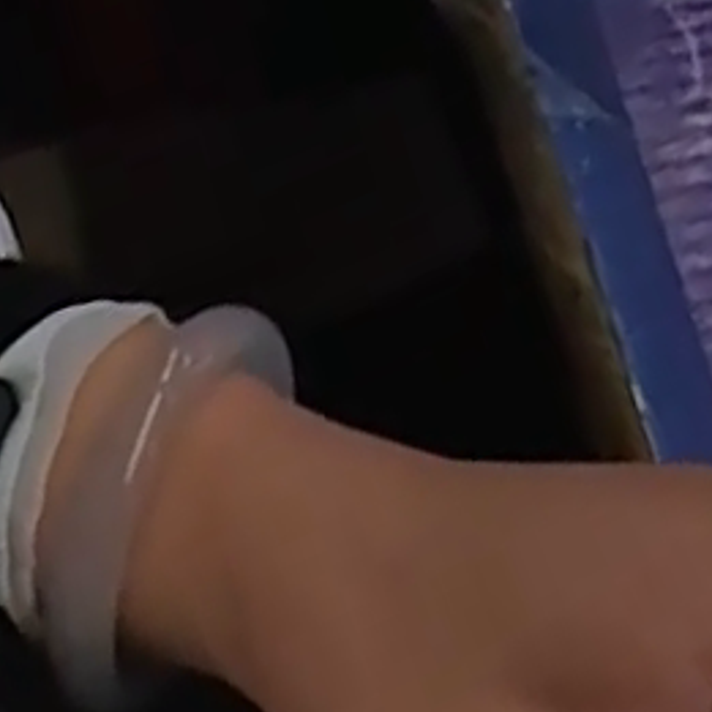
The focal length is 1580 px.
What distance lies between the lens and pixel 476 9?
0.355 metres

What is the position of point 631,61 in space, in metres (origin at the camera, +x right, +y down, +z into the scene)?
(0.061, -0.065, 0.348)

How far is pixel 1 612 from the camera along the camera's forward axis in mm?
267

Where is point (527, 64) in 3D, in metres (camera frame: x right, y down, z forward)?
(0.038, -0.064, 0.347)

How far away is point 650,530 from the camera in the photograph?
0.695 ft

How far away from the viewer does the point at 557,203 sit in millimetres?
340

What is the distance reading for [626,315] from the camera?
325 mm

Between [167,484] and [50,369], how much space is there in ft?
0.092

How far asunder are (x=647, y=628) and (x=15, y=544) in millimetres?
102

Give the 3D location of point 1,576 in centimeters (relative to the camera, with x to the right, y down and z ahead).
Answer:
(-5.7, 3.5, 25.8)

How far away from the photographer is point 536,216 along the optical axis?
344mm

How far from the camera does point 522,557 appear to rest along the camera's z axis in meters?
0.217

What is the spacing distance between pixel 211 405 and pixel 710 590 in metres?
0.085

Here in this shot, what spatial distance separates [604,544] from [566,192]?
0.139m

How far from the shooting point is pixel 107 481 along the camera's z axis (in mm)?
249

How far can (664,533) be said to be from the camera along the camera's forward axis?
0.210 m
